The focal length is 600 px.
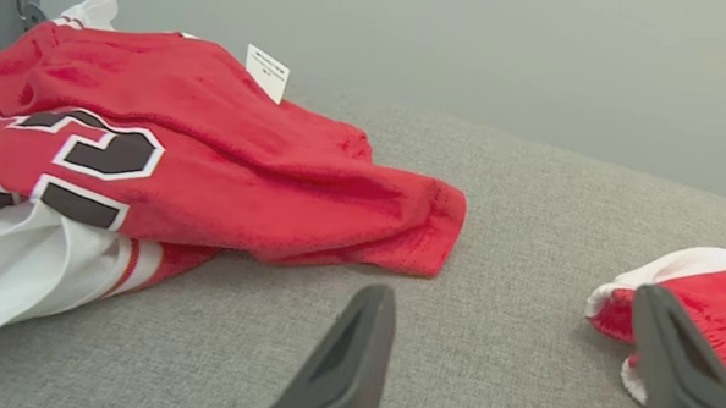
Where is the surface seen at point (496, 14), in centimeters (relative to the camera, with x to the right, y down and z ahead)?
(16.0, -22.7, 71.9)

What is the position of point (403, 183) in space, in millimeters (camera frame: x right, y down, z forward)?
(19, -9, 280)

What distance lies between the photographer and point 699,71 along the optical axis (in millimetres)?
670

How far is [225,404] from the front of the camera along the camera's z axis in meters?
0.220

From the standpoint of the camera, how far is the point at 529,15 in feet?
2.324

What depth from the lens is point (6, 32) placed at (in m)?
0.842

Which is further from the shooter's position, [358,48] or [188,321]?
[358,48]

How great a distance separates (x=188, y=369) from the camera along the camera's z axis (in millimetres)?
232

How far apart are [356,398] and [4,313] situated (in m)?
0.174

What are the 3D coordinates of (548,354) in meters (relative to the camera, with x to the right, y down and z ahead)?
(0.081, 0.066, 0.249)

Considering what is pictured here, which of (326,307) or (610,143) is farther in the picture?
(610,143)

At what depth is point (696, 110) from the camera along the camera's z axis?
0.689 m

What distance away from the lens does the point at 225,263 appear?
0.282 m

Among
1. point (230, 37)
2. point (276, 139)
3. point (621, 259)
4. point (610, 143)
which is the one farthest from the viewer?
point (230, 37)

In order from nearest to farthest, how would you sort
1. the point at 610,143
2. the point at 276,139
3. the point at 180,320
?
the point at 180,320 < the point at 276,139 < the point at 610,143

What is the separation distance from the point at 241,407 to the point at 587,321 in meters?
0.158

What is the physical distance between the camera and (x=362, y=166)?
0.281m

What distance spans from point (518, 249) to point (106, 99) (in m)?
0.202

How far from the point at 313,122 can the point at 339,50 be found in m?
0.459

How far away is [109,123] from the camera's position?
272 mm

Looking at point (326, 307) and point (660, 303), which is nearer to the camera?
point (660, 303)

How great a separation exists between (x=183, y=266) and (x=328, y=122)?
0.142m

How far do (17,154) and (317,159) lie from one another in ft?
0.359
